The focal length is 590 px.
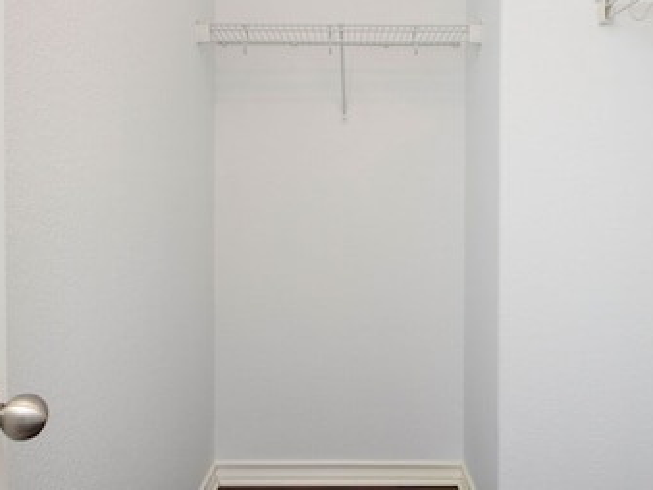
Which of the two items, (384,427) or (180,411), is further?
(384,427)

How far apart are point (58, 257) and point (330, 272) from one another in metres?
1.41

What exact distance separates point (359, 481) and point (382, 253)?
3.02 ft

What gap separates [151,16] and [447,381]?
5.75ft

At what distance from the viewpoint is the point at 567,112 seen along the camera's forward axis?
1.77 metres

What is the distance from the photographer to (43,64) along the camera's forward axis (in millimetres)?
1033

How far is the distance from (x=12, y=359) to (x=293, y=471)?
67.0 inches

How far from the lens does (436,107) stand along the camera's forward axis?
7.66 ft

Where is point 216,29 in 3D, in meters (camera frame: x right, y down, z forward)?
(-0.41, -0.81, 2.17)

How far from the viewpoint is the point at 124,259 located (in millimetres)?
1432

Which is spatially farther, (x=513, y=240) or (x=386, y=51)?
(x=386, y=51)

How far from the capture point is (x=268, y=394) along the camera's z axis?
247 cm

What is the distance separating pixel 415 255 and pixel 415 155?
41 centimetres

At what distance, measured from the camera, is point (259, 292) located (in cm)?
244

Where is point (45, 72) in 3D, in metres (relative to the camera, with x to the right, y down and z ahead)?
(-0.50, -0.31, 1.04)

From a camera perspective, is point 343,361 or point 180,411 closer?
point 180,411

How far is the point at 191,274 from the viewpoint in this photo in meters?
2.06

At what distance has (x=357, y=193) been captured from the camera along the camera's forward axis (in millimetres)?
2390

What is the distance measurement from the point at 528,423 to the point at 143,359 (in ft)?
3.82

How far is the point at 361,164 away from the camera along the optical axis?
2.38 meters

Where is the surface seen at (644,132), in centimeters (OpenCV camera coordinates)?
(98, -35, 176)
